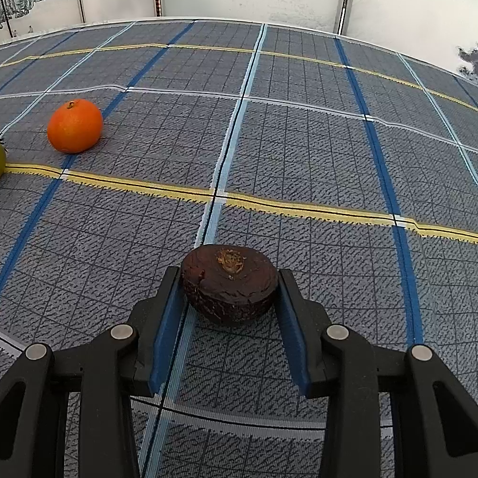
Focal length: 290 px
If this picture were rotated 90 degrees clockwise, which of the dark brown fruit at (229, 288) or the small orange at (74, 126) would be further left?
the dark brown fruit
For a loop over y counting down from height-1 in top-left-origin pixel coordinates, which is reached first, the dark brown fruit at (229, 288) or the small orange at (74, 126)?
the dark brown fruit
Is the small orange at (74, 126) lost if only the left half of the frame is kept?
no
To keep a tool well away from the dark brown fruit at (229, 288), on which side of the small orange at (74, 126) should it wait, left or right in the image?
left
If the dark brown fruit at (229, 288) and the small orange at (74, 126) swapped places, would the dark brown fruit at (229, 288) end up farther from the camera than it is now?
yes
